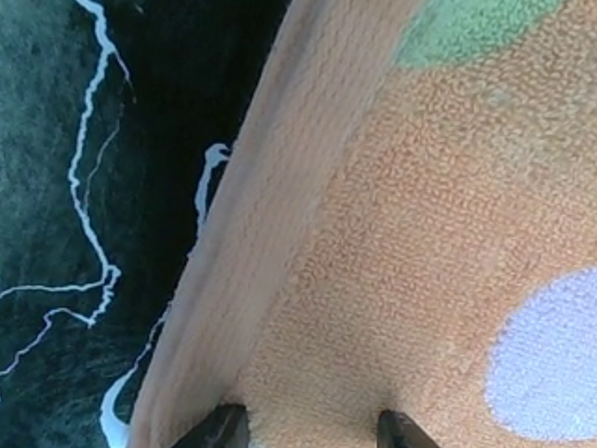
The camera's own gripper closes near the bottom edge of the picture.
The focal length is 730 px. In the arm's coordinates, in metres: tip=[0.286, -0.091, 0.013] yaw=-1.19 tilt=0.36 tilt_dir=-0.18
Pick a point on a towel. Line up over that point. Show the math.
Towel: pixel (530, 211)
Spot straight below the gripper: (304, 421)
Offset right in the picture ~ 0.042 m
Offset up in the picture ~ 0.045 m
Picture right, in the arm's axes = (cos(yaw), sin(yaw)) = (cos(-1.19), sin(-1.19)) = (0.372, -0.928)
Picture up, in the arm's axes = (-sin(yaw), cos(yaw)) = (0.928, 0.372)
Move = offset right * picture right + offset up * picture up = 0.042 * (0.372, -0.928) + 0.045 * (0.928, 0.372) = (0.057, -0.022) m
New position = tip + move = (0.286, -0.091) + (0.057, -0.022) = (0.343, -0.113) m
Distance to move = sqrt(0.057**2 + (-0.022)**2) = 0.061 m
Already lined up (within 0.02 m)? 0.061 >= 0.02, so no
